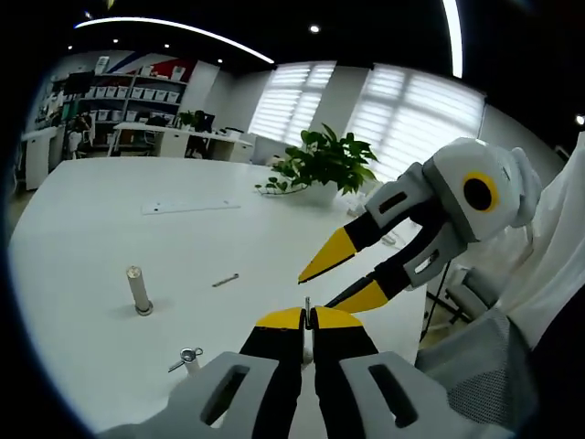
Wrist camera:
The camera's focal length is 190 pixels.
**I want to know how far the point at (228, 159) is from the camera.
A. 1.8 metres B. 1.2 metres C. 2.9 metres D. 4.5 metres**
C

**Tell me the distance from the viewpoint to the loose cotter pin at (225, 281).
A. 0.3 metres B. 0.2 metres C. 0.5 metres D. 1.0 metres**
A

**How far does the point at (365, 91) lie from the point of view of this shot?
A. 4.0 metres B. 2.3 metres C. 7.1 metres D. 12.4 metres**
B

**What's the depth of the point at (196, 90) in this frame?
A. 3.5 metres B. 6.1 metres**
A

**How far back from the lens is the point at (329, 121)?
A. 1.3 metres B. 5.4 metres C. 2.6 metres**
C

